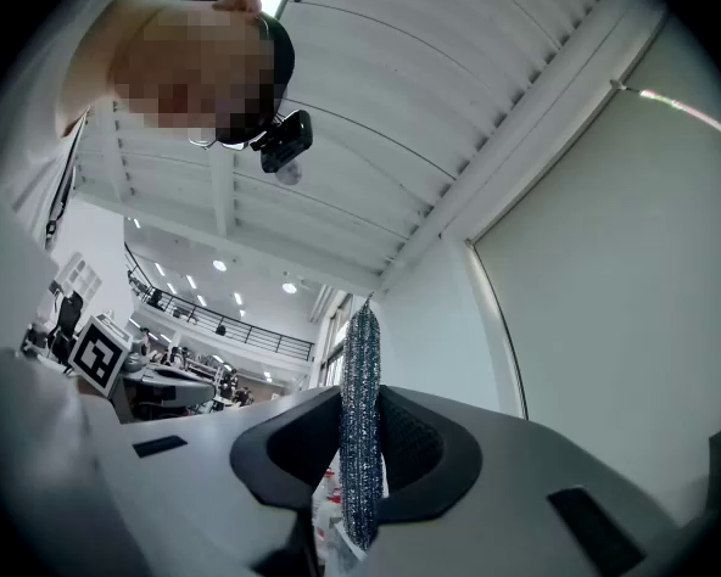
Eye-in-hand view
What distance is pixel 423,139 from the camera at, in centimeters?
114.4 cm
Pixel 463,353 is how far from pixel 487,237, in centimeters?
95.4 cm
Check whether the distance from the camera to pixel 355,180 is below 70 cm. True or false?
false
